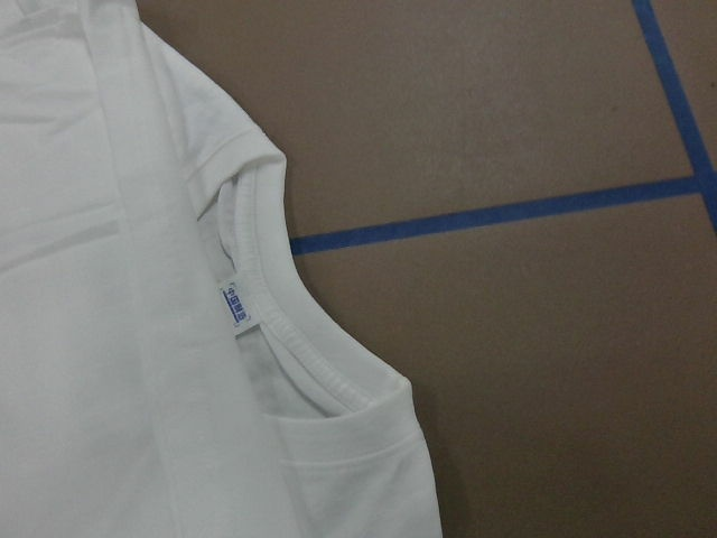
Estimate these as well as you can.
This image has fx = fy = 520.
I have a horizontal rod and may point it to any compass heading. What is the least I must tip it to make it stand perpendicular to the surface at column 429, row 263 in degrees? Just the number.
90
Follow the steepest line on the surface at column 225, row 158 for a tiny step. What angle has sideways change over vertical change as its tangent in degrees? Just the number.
84
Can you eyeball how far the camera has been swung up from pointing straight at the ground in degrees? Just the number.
19
